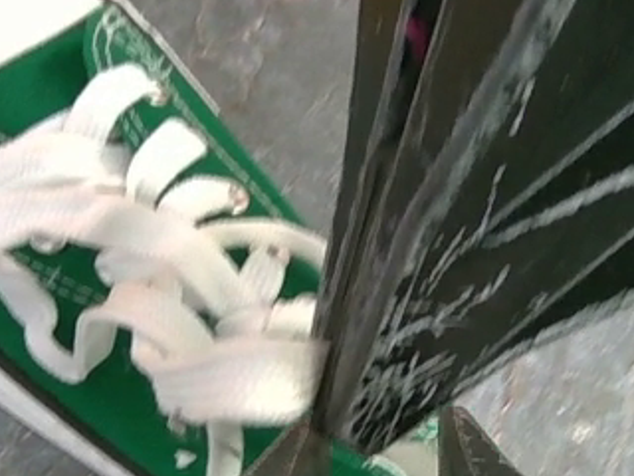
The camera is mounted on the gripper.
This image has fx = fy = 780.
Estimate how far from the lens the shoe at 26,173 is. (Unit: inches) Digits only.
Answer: 6.3
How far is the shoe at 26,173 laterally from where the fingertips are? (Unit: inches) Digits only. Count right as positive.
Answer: -2.9
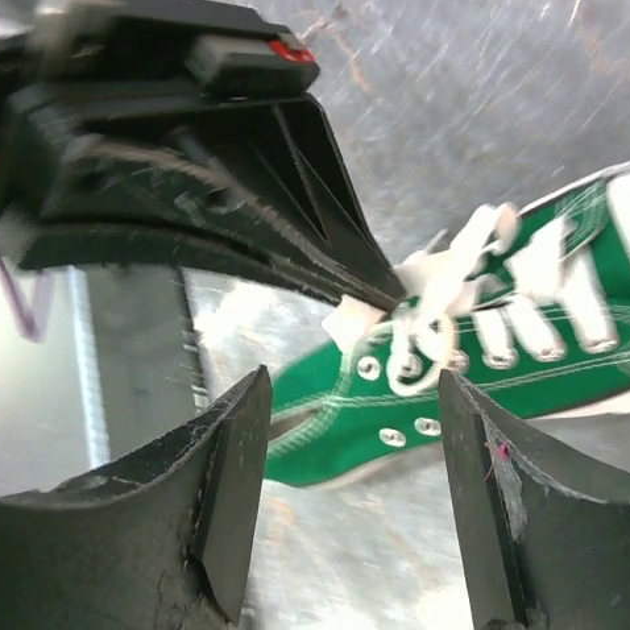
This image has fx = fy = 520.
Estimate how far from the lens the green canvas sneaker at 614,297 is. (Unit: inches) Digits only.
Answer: 7.0
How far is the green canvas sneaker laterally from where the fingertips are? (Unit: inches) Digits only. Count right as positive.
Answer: 3.6
